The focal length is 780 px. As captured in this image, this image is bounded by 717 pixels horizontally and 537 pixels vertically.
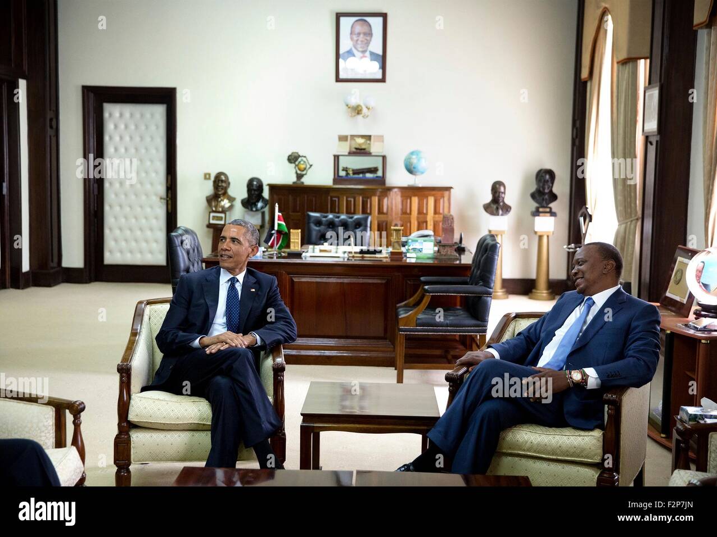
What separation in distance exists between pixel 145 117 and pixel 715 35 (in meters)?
6.81

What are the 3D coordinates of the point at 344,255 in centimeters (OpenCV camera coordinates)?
(-11, -10, 636)

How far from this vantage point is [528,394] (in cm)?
330

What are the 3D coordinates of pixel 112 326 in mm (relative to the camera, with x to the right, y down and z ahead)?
(-2356, 553, 7465)

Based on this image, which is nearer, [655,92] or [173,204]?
[655,92]

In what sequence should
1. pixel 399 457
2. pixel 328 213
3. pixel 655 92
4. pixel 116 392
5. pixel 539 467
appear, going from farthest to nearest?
1. pixel 328 213
2. pixel 655 92
3. pixel 116 392
4. pixel 399 457
5. pixel 539 467

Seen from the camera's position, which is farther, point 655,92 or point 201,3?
point 201,3

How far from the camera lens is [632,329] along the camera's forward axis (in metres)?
3.33

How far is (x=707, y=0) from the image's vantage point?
561cm

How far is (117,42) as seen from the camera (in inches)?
383

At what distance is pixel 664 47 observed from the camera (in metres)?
6.17

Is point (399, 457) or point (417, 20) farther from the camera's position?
point (417, 20)

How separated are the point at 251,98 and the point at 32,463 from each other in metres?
7.83

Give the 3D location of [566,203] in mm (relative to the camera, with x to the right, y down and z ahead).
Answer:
(2588, -815, 9704)

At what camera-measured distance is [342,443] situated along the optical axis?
4379 millimetres

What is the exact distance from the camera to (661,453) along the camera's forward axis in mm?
4255

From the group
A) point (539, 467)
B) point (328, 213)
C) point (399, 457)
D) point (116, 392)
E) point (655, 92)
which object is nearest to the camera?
point (539, 467)

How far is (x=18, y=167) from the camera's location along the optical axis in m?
9.40

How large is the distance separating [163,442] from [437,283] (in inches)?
115

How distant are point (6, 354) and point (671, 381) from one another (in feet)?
16.3

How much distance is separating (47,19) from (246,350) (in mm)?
7606

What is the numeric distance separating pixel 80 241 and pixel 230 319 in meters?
6.89

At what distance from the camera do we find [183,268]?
5516 millimetres
